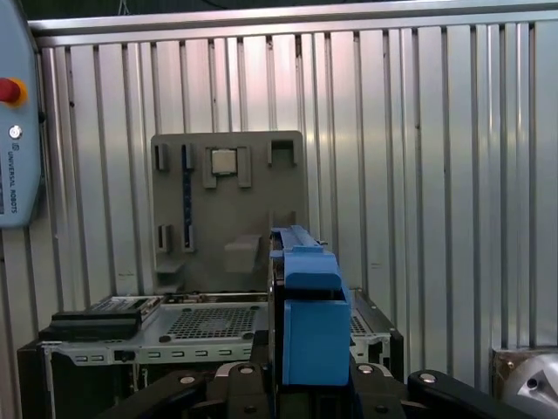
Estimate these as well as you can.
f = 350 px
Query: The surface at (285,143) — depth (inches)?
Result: Roughly 18.2in.
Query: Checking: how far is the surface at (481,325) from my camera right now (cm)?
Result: Roughly 49.3cm.
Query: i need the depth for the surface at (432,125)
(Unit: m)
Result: Roughly 0.479m.
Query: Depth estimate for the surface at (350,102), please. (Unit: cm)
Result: Roughly 47.8cm.
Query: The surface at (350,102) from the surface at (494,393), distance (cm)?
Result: Roughly 46.7cm.
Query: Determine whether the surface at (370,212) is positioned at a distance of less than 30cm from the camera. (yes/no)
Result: No.
